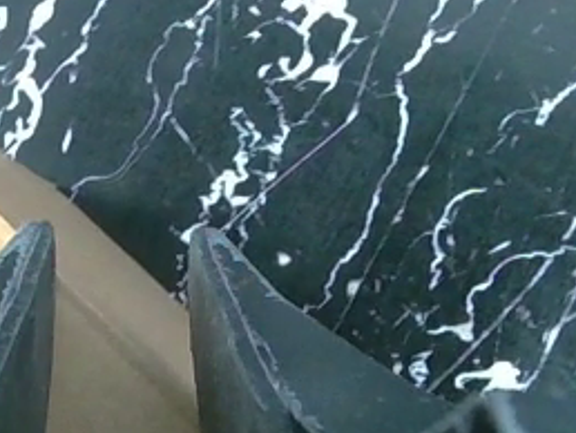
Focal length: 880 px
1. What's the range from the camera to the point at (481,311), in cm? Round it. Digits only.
32
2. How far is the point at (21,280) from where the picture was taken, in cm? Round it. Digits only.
11
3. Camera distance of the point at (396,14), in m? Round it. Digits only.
0.34
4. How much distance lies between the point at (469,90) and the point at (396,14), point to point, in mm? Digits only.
41
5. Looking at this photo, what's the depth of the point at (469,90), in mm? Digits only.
335
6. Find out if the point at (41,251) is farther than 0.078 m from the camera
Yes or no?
yes
